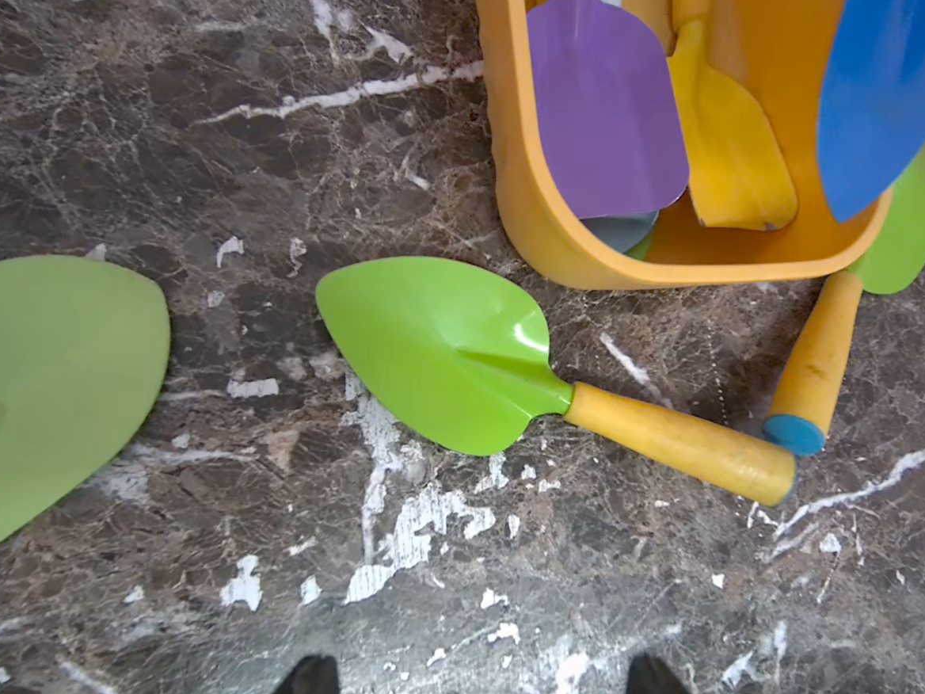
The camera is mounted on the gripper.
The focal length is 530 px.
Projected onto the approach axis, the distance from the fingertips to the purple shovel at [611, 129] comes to 18.0 centimeters.
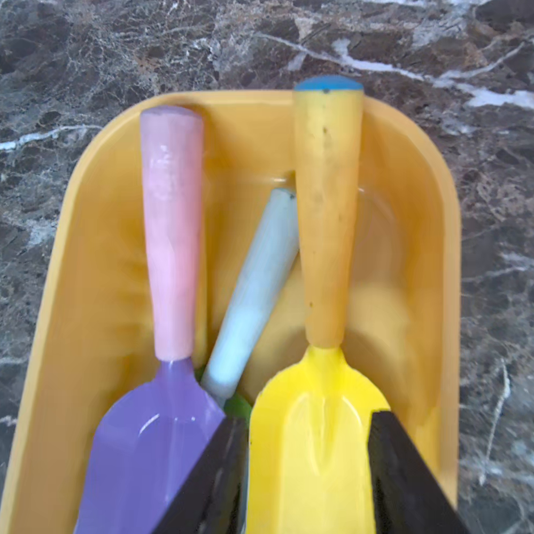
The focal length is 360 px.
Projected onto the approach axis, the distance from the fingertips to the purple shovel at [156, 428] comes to 4.1 centimeters.
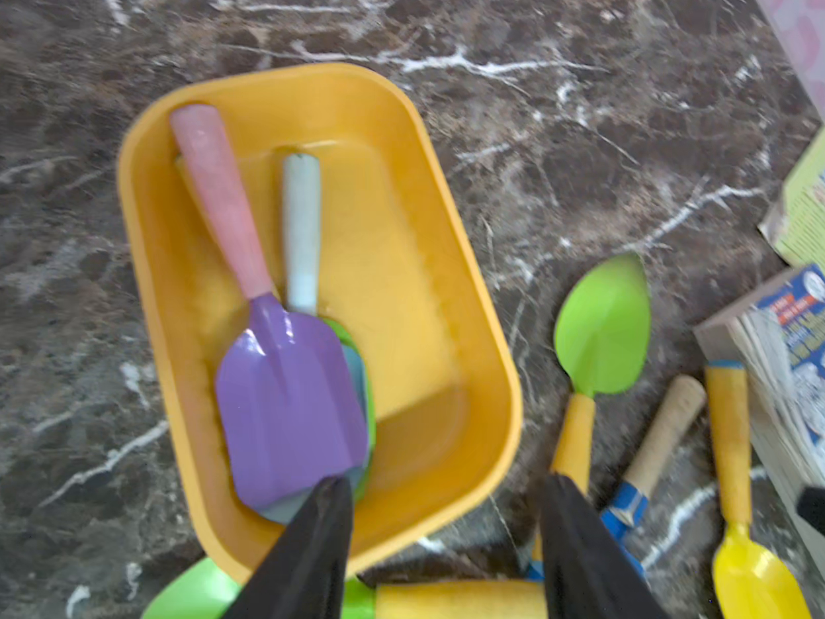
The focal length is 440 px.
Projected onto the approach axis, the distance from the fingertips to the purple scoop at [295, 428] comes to 11.4 centimeters.
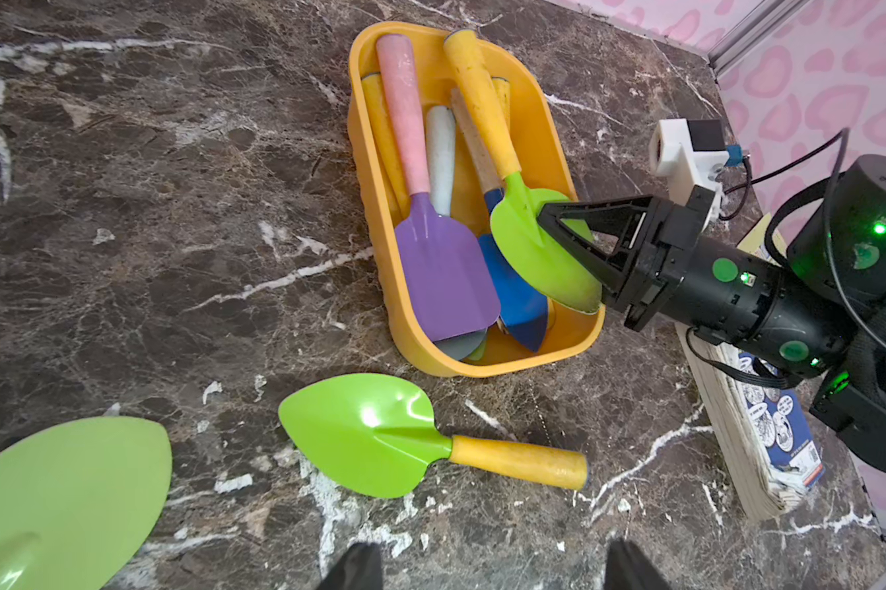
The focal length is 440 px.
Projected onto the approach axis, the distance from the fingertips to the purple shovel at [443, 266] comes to 23.7 centimeters.
